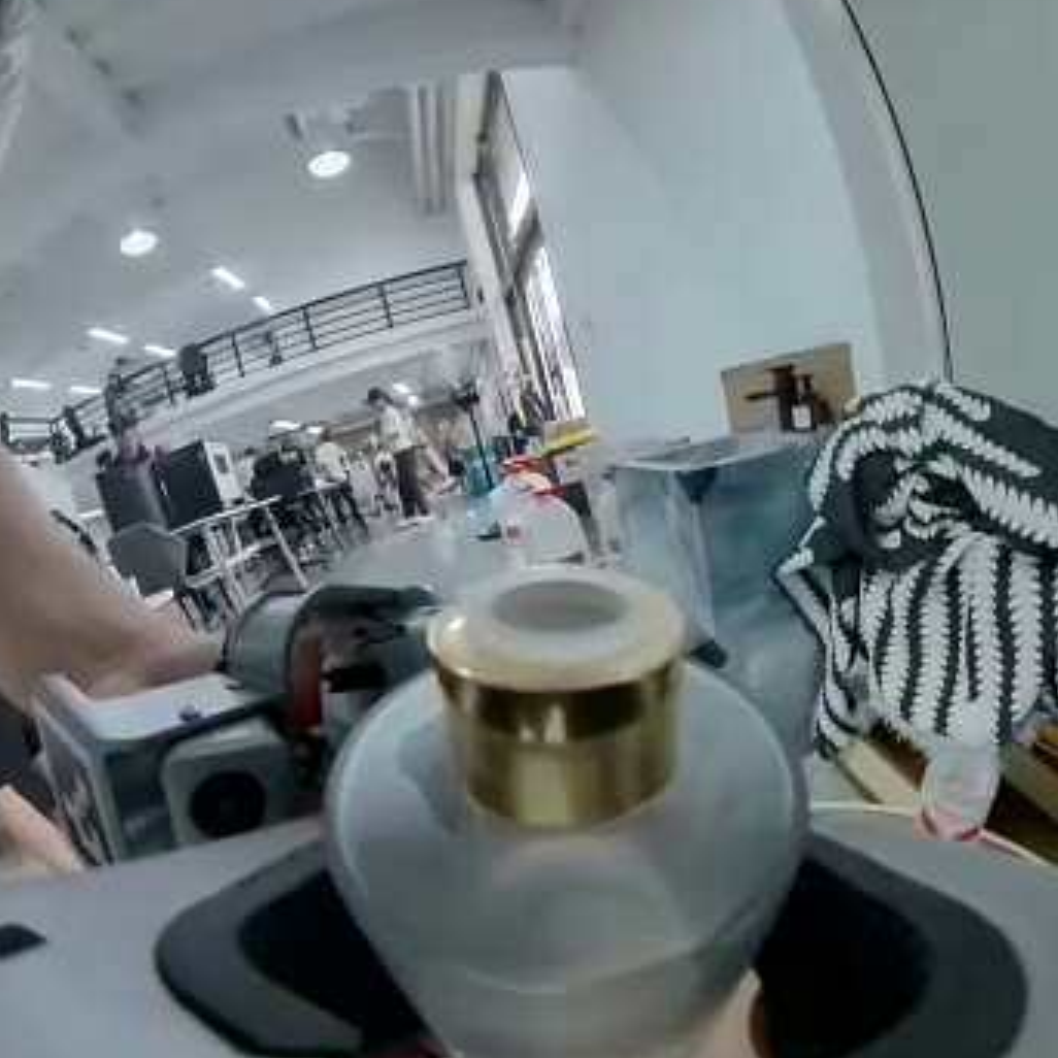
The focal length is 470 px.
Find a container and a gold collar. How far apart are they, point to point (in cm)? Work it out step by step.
Container: at (561, 855), depth ≈ 6.7 cm
Gold collar: at (555, 703), depth ≈ 6.1 cm
Gap across the image ≈ 2.6 cm
Depth gap = 6.7 − 6.1 = 0.6 cm
Straight-line distance = √(gap across the image² + depth gap²) = √(2.6² + 0.6²) = 2.7 cm
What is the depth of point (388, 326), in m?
6.347
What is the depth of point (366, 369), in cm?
614.5
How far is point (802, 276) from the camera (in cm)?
101.3
